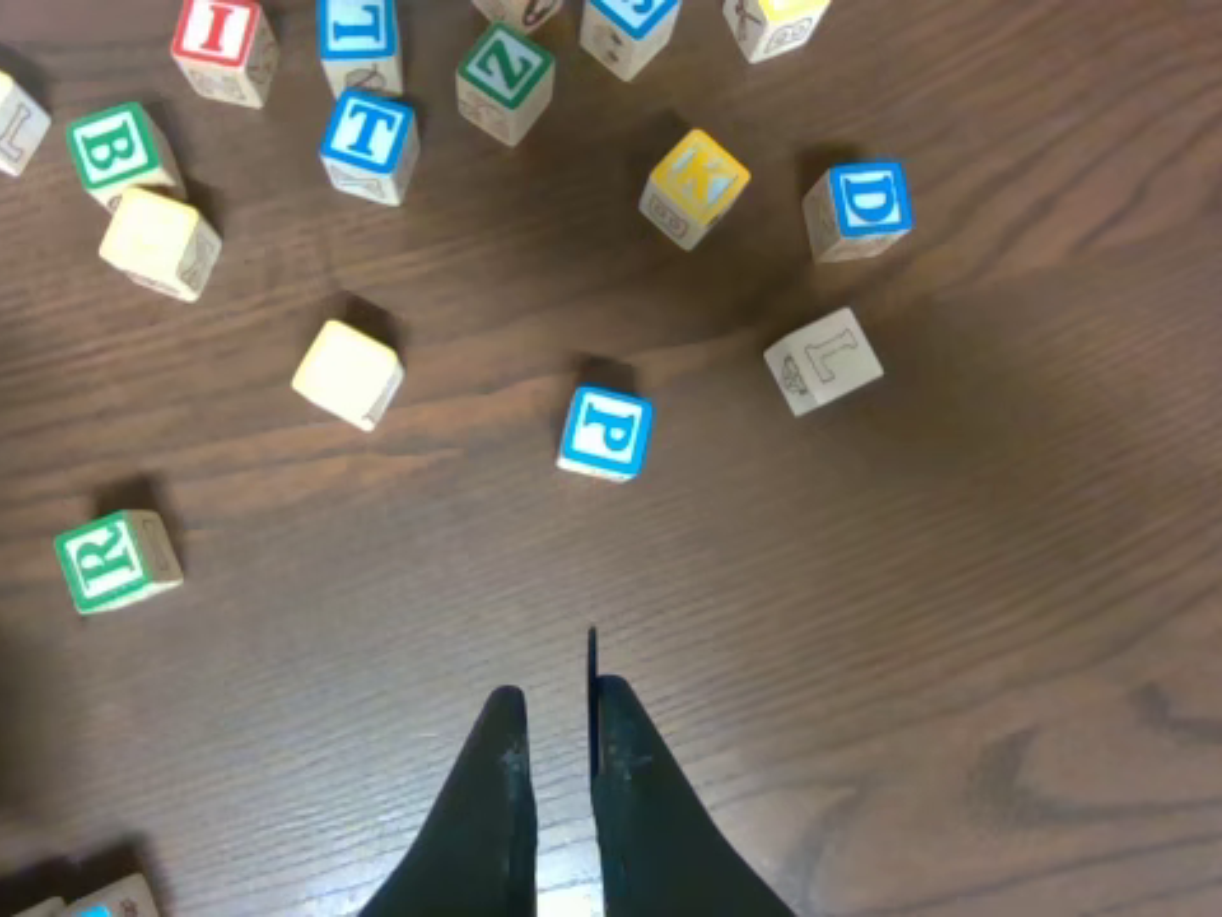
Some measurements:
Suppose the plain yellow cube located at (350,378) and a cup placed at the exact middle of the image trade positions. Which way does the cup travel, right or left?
left
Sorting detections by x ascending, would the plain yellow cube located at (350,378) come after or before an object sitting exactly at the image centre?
before
